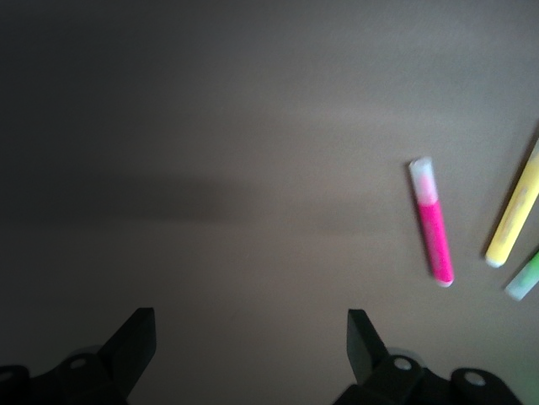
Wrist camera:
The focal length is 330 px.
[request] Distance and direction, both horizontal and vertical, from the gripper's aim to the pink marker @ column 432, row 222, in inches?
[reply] 6 inches right, 2 inches up
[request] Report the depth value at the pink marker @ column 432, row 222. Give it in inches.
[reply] about 11 inches
